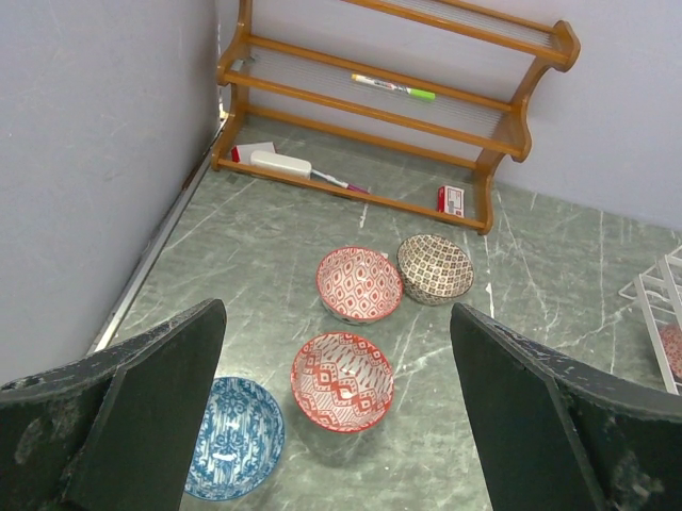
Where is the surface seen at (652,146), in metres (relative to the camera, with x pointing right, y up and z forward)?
(0.571, 0.205, 0.752)

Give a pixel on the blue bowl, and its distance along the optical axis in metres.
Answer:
(229, 437), 0.456 metres

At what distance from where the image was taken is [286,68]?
28.64 inches

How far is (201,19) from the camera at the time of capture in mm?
617

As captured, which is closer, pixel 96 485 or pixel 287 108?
pixel 96 485

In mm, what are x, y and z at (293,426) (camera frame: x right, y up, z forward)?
(-54, -196, 485)

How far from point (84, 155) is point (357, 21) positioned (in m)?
0.477

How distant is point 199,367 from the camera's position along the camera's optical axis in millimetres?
127

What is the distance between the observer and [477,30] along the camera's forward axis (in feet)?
1.857

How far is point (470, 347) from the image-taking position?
0.123 m

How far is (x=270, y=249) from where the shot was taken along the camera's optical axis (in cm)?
63.4

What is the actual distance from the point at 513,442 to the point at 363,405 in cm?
42.7

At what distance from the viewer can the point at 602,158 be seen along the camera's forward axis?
30.88 inches

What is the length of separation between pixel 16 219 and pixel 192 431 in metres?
0.329

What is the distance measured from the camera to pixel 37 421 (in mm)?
62

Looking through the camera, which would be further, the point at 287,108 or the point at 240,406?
the point at 287,108

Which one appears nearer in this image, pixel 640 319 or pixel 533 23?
pixel 533 23

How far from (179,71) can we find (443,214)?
47.0cm
